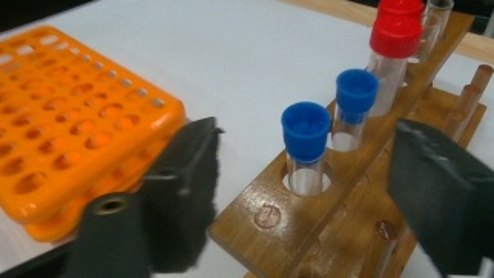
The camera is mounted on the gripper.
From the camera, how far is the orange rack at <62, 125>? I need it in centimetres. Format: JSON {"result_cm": 23.6}
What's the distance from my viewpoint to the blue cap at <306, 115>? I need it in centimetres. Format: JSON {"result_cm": 9.9}
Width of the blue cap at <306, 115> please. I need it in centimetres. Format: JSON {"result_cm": 1.2}
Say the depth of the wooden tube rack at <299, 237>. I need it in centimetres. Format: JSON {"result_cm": 12.3}
